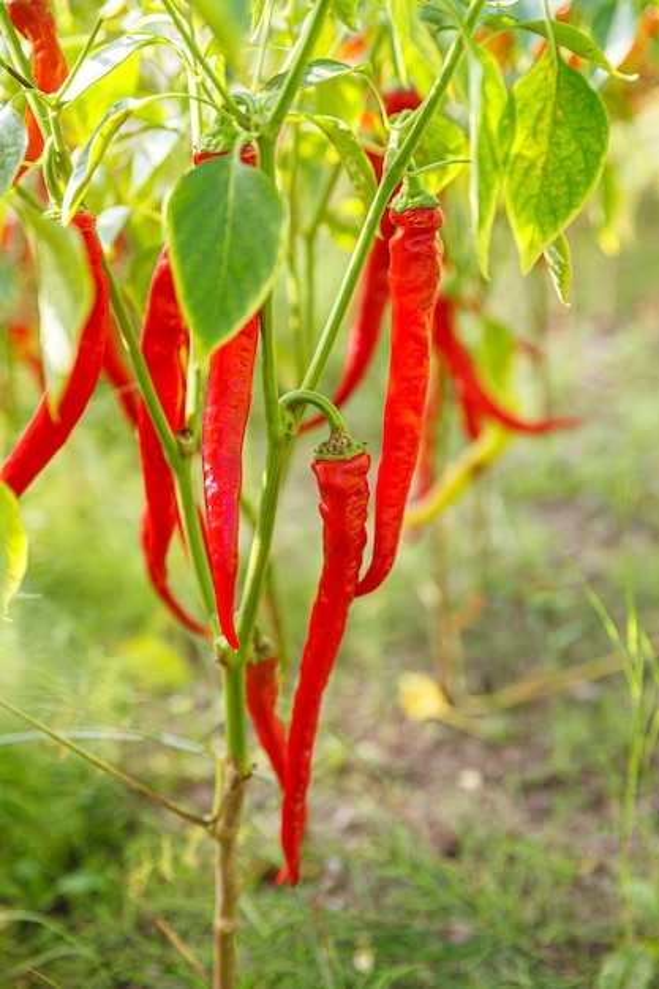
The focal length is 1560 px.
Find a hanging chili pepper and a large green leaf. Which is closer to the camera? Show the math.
Hanging chili pepper: at (228, 454), depth ≈ 53.3 cm
Large green leaf: at (484, 147), depth ≈ 45.3 cm
Depths: 45.3 < 53.3
Answer: large green leaf
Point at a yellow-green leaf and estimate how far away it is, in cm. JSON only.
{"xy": [550, 152], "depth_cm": 47.9}
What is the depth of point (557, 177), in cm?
48.0
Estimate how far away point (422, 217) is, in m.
0.539
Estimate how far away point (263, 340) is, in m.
0.531
